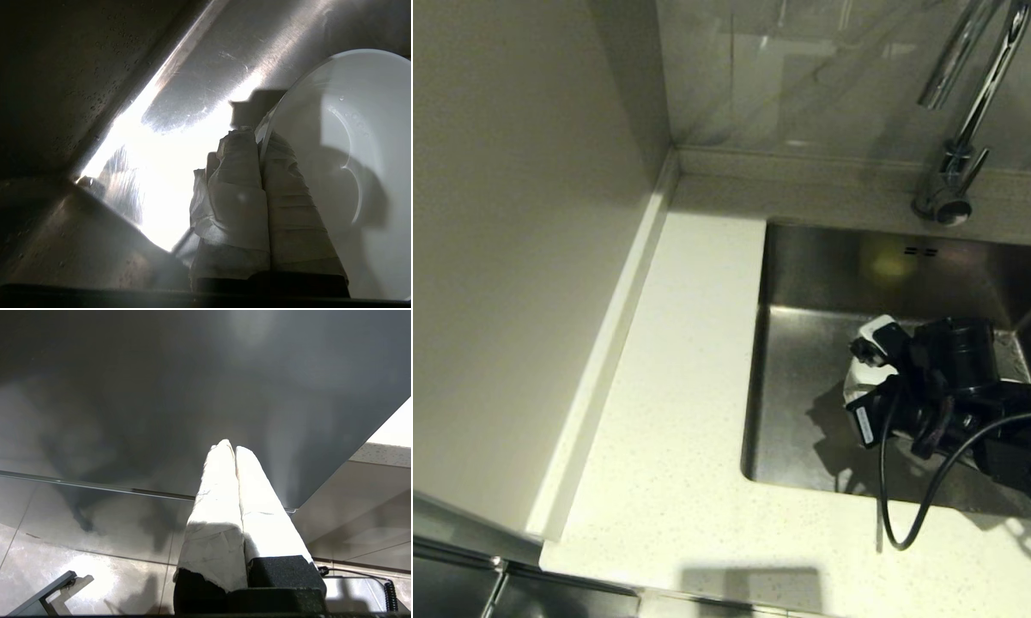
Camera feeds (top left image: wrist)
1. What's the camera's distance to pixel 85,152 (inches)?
10.9 in
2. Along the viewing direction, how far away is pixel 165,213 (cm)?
28.5 cm
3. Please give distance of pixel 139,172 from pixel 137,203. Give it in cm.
3.1 cm
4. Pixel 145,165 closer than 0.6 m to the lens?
yes
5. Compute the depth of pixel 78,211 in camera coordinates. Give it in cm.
27.8 cm
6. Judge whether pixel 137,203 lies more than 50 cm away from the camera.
no
